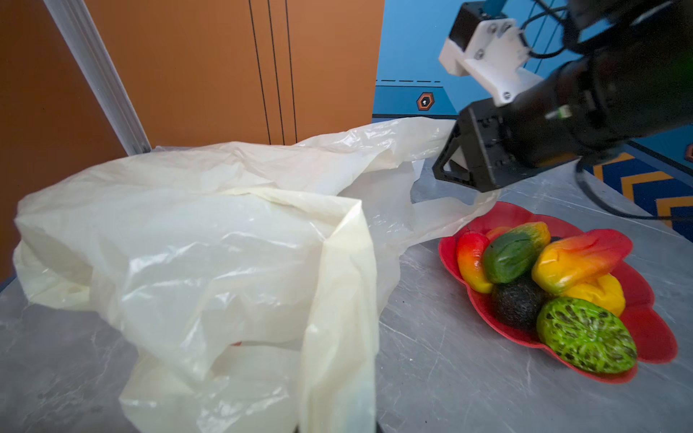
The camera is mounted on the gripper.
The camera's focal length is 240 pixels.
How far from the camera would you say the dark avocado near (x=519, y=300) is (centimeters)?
28.3 centimeters
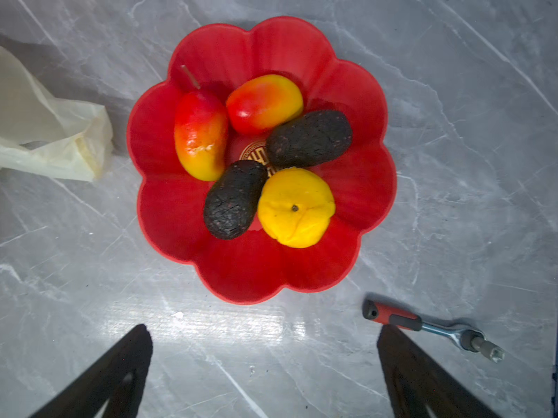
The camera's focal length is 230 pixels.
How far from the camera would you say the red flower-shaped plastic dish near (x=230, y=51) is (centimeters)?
22.3 centimeters
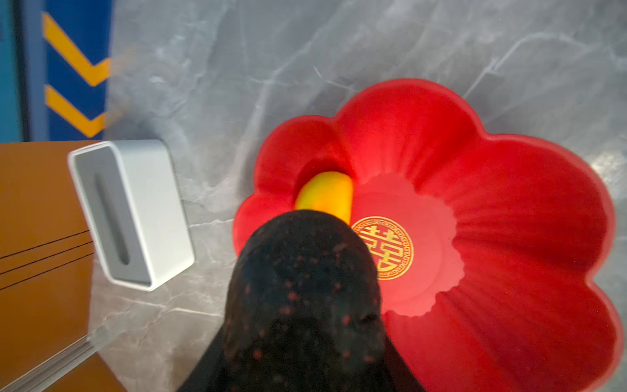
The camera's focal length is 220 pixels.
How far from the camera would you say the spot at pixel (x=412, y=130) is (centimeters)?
14.8 centimeters
